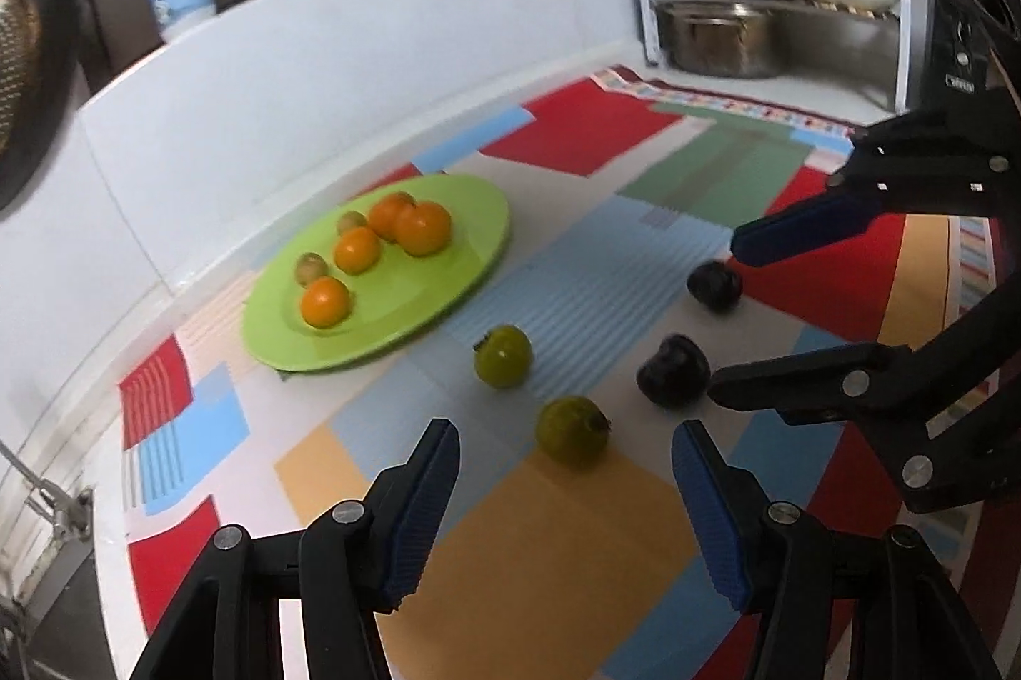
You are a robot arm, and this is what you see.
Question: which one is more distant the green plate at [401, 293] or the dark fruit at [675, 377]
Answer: I'd go with the green plate.

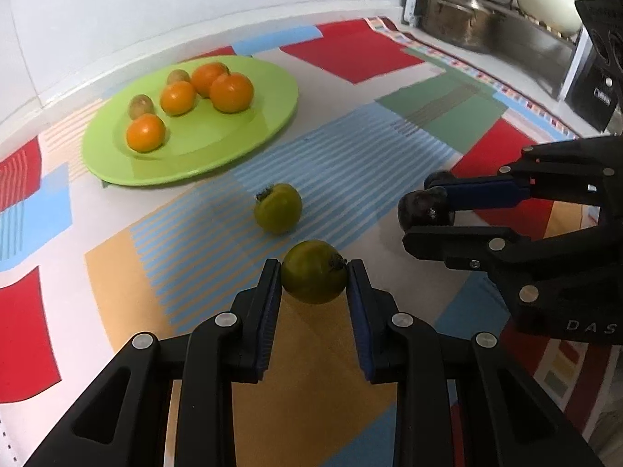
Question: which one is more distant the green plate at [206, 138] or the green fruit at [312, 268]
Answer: I'd go with the green plate.

